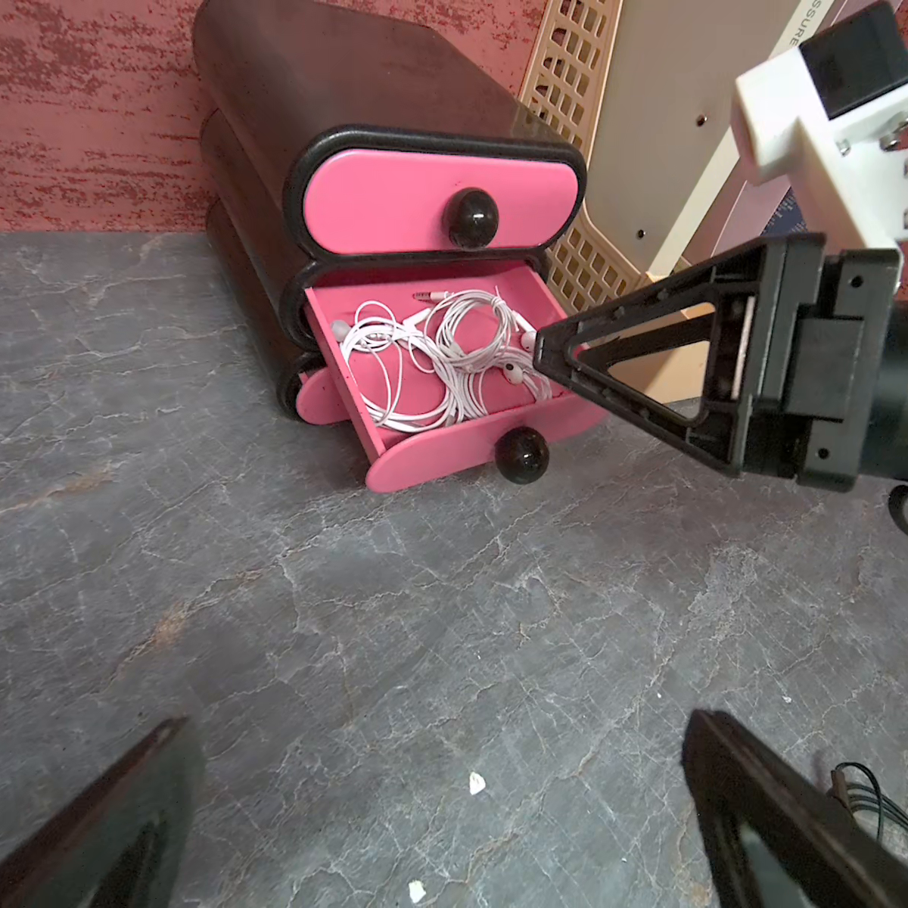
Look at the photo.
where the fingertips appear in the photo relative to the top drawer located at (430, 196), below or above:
below
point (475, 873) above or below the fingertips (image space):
below
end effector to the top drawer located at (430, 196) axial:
0.232 m
